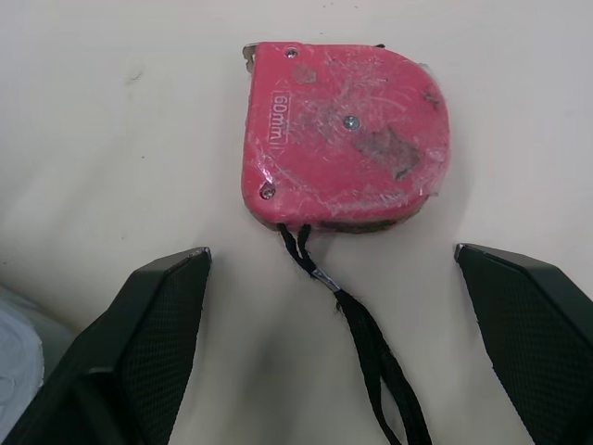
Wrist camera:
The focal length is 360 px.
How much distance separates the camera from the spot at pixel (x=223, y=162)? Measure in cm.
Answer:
about 11.6 centimeters
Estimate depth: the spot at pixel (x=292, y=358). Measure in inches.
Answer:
about 3.7 inches
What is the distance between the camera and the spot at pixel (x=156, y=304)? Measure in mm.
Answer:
about 66 millimeters
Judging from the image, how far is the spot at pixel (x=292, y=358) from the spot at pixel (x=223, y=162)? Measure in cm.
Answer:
about 6.2 centimeters
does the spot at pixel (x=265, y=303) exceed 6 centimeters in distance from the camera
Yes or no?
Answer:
yes
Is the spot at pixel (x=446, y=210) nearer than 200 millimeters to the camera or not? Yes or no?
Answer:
yes
